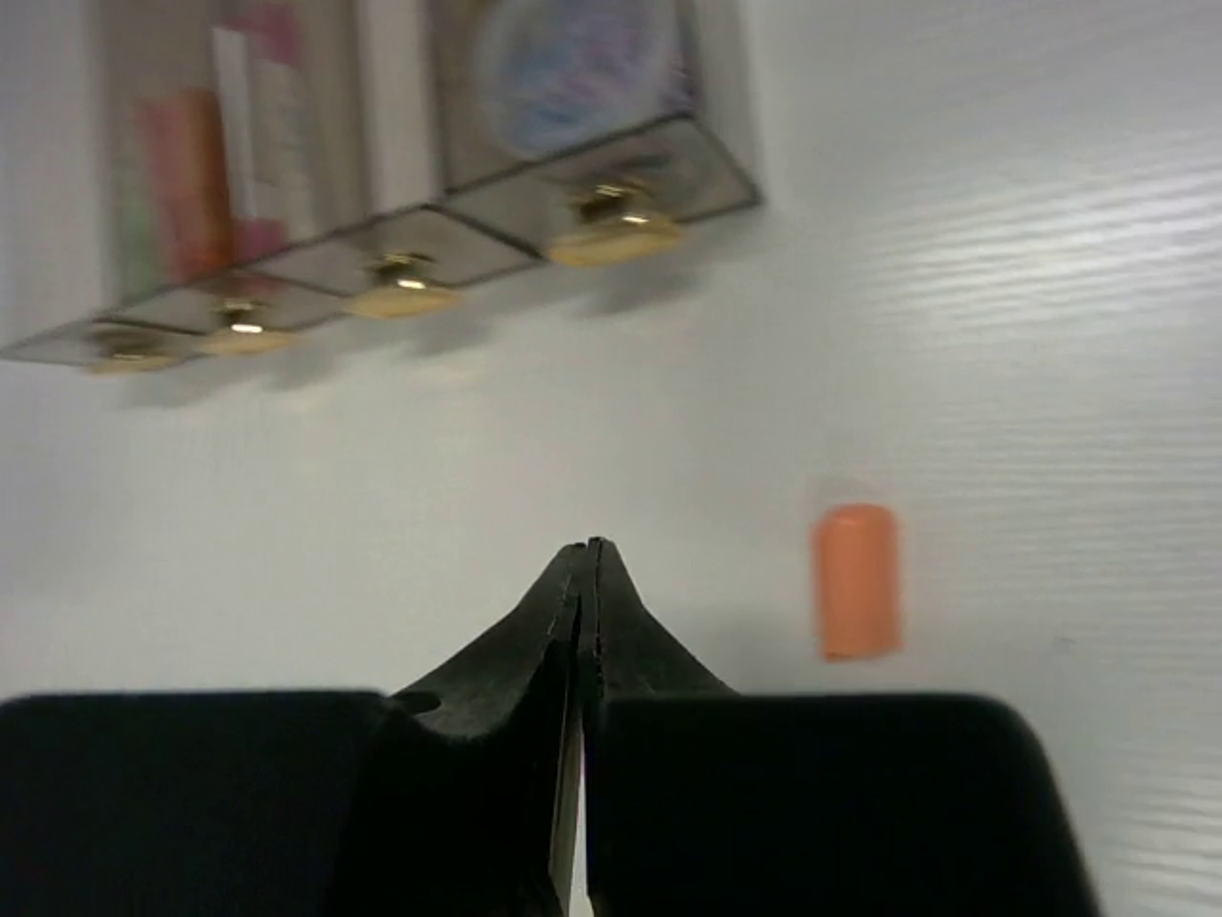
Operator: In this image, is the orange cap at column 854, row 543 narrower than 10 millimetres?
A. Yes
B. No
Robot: B. No
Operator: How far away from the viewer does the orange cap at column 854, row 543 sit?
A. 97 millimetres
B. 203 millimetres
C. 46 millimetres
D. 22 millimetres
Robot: B. 203 millimetres
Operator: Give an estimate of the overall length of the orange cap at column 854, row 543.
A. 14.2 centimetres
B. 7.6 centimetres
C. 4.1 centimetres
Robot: C. 4.1 centimetres
